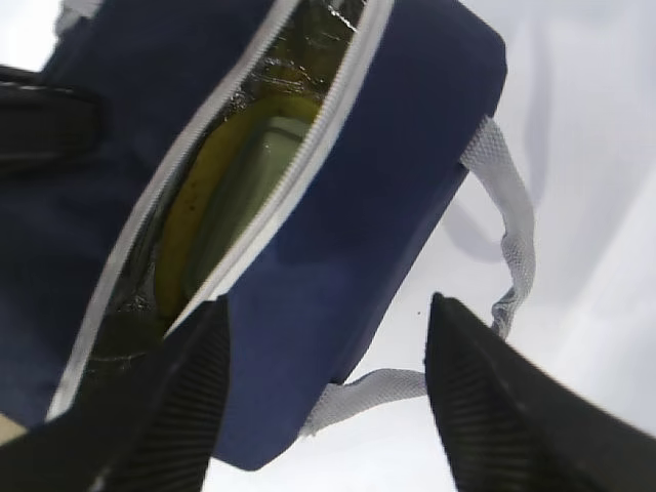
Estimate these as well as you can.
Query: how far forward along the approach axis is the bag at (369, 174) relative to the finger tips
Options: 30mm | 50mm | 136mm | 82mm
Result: 50mm
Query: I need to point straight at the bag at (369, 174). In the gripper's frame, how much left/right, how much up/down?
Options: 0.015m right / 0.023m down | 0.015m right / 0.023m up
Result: 0.015m right / 0.023m up
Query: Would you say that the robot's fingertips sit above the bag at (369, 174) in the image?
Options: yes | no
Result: no
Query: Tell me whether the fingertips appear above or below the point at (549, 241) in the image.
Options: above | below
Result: below
